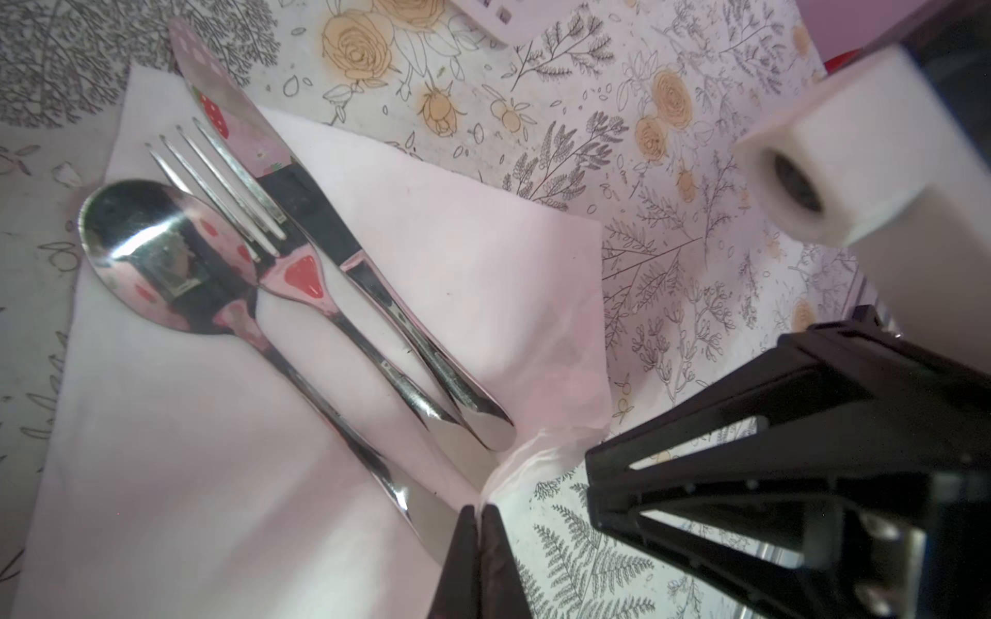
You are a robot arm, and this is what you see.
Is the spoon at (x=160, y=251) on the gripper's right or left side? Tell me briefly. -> left
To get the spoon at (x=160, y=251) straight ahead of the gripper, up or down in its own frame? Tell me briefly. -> The gripper should go up.
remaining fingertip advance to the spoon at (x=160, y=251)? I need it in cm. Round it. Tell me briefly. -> Estimated 4 centimeters.
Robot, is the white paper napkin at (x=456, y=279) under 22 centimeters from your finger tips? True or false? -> True.
